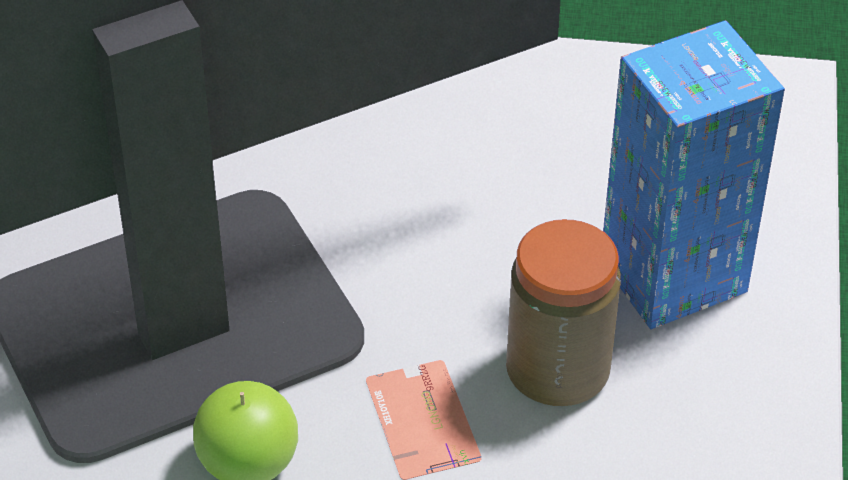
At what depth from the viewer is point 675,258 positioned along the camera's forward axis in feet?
4.449

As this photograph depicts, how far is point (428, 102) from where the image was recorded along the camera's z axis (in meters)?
1.548

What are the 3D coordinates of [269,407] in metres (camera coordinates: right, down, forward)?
(-0.095, 0.103, 1.284)

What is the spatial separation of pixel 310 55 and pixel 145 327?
8.40 inches

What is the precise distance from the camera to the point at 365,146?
1.517 meters

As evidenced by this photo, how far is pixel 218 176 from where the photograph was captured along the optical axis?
1496 millimetres

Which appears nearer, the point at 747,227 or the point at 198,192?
the point at 198,192

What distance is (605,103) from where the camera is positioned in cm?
154.8

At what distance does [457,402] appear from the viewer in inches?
53.50

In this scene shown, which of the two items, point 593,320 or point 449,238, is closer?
point 593,320

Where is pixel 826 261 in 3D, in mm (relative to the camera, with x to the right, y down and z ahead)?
(278, 15, 1444)

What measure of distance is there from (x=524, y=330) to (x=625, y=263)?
0.403ft

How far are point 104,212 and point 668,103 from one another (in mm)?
428

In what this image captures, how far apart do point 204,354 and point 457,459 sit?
0.600 feet

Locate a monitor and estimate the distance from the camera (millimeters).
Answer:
(155, 149), 1238 millimeters

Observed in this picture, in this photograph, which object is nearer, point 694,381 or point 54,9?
point 54,9

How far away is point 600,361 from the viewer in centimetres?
133.2

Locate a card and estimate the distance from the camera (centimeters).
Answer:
(423, 419), 134.9 centimeters

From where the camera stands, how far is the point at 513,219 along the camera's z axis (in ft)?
4.820
